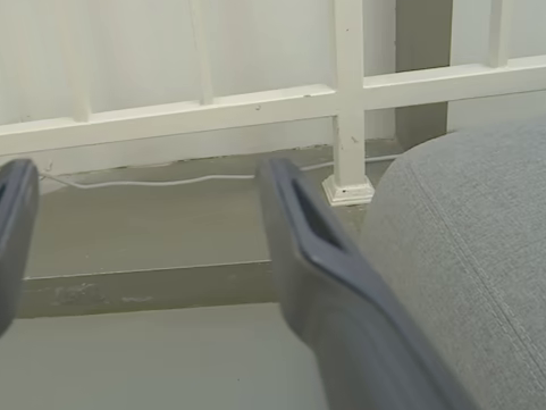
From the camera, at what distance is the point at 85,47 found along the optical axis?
0.975 m

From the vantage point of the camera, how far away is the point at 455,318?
409 millimetres

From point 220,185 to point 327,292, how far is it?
91.6 cm

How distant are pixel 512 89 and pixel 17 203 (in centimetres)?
87.1

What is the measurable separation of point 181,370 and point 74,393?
139 millimetres

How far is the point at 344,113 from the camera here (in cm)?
86.0

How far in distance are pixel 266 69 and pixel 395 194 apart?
0.578 meters

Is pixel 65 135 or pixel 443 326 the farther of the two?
pixel 65 135

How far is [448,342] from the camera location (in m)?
0.408

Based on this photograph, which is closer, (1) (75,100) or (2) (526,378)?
(2) (526,378)

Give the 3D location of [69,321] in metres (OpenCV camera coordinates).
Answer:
(-0.299, 0.179, 0.819)

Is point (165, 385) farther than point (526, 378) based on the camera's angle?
Yes

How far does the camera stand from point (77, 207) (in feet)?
3.160

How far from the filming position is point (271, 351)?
76.7cm

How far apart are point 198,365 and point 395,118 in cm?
55.5

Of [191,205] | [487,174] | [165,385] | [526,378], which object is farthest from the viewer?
[191,205]

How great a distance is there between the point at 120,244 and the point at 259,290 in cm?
21.9

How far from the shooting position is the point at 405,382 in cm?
7.6

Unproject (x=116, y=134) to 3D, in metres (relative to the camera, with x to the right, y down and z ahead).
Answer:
(-0.234, -0.105, 0.826)

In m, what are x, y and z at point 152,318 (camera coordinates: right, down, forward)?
(-0.173, 0.166, 0.821)

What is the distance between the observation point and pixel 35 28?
0.942 meters

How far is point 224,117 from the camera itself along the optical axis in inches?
32.84

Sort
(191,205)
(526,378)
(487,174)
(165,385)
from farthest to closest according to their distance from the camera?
(191,205) > (165,385) > (487,174) > (526,378)
